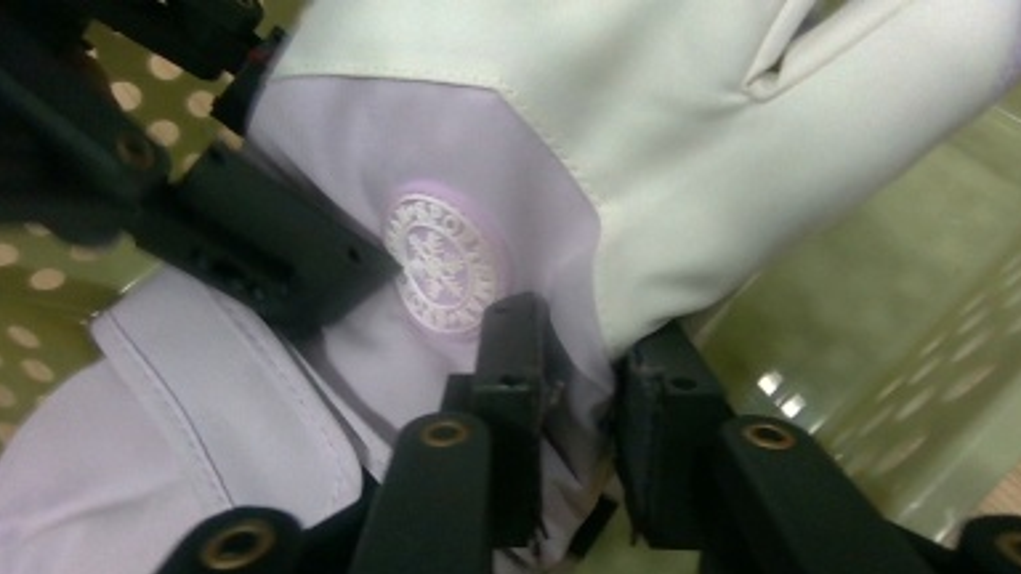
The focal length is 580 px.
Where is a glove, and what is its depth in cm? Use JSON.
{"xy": [695, 147], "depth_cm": 7.8}
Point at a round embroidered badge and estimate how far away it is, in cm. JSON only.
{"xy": [445, 264], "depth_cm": 9.3}
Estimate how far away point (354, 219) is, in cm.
9.9
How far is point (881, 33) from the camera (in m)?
0.069
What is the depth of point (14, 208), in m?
0.076
